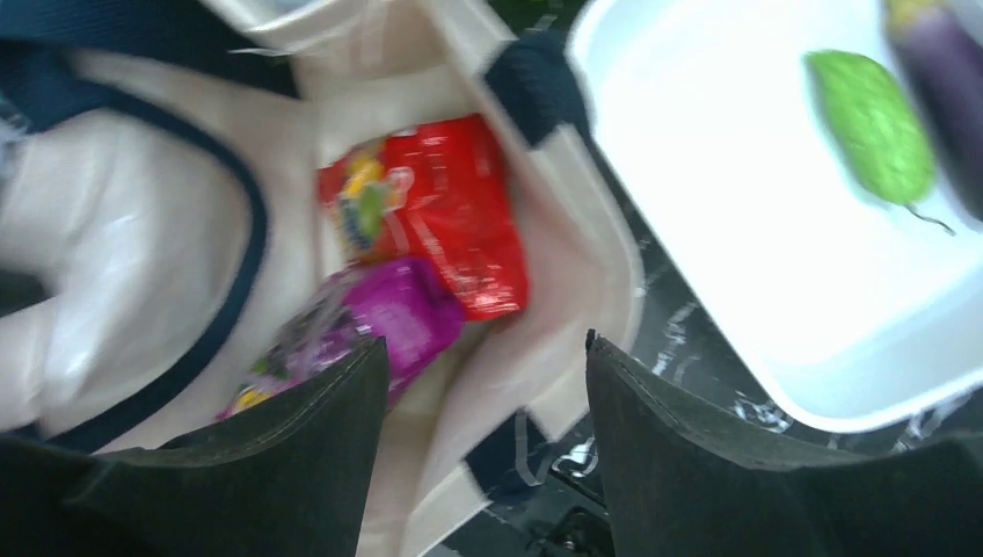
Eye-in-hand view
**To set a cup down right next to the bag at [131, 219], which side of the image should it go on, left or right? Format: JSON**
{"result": "left"}

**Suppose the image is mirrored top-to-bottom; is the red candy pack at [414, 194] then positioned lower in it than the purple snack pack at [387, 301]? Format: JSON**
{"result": "yes"}

